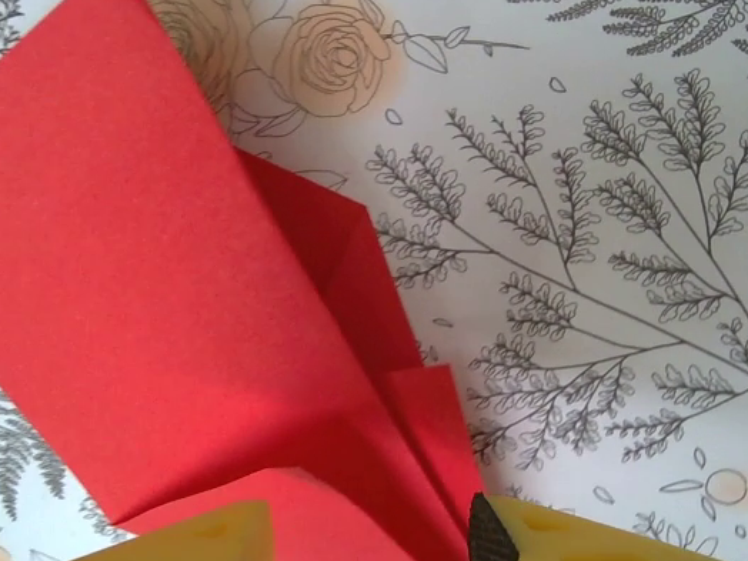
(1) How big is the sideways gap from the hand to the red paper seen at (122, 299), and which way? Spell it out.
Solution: Six centimetres to the left.
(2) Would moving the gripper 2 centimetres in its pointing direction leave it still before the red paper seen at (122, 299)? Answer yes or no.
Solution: Yes.
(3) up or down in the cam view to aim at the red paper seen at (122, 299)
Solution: Up.
